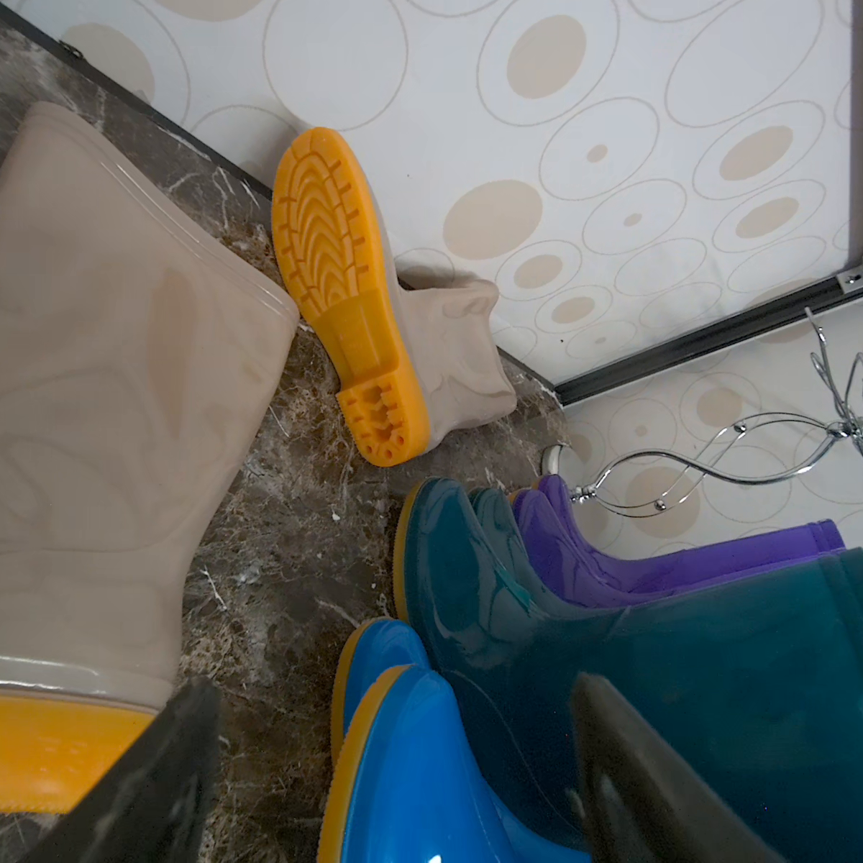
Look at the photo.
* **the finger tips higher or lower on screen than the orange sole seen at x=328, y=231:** lower
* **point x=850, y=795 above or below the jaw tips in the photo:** below
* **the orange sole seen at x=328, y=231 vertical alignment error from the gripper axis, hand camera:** up 5.1 cm
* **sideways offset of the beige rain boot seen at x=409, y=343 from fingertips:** right 1.4 cm
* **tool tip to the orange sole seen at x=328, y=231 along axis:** 30.8 cm
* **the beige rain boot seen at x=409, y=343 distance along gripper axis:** 29.7 cm
